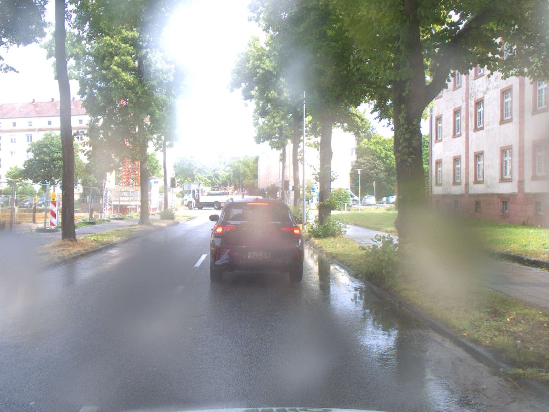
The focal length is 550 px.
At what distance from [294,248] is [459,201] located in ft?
107

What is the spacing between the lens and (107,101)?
3005cm

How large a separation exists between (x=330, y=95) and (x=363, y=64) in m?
10.6

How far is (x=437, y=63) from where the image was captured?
33.3ft

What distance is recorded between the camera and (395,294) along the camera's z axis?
8.84 meters

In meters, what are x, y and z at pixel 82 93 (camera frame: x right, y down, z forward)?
(-9.89, -5.54, 28.30)

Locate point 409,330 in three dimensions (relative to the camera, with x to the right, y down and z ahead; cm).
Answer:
(235, 205, 972)

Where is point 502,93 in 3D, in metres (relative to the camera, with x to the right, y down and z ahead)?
(13.66, -6.46, 33.65)

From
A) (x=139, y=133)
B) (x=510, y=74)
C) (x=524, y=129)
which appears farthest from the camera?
(x=524, y=129)

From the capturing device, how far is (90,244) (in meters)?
17.1

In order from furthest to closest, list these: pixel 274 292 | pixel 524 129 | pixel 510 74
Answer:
1. pixel 524 129
2. pixel 510 74
3. pixel 274 292

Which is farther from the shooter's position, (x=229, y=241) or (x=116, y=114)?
(x=116, y=114)

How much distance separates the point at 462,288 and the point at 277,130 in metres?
35.3

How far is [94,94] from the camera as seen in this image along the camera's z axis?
2965 centimetres

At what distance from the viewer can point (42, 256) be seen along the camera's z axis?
552 inches

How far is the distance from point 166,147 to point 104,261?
23464 mm

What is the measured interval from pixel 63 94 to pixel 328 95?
9.72 meters

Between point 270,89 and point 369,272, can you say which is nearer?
point 369,272

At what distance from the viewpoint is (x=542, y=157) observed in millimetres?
29363

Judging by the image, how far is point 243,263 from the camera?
9.69 metres

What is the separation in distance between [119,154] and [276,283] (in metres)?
19.8

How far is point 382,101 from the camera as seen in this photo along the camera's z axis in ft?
80.3

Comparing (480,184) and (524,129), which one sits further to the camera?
(480,184)
